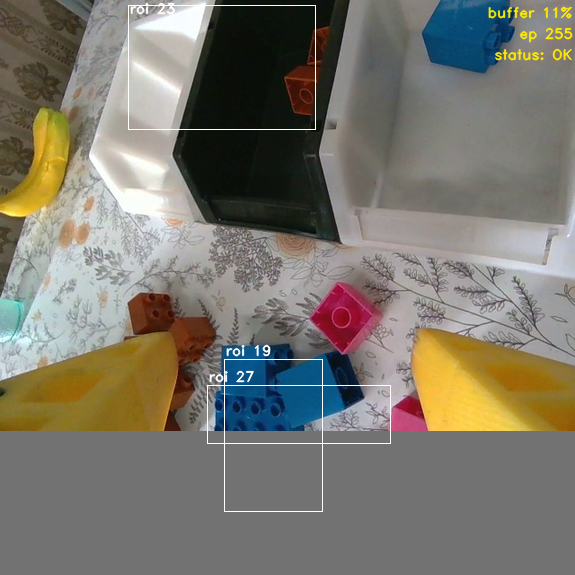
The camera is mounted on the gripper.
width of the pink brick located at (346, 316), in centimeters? About 3.4 cm.
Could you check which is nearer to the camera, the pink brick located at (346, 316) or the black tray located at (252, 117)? The pink brick.
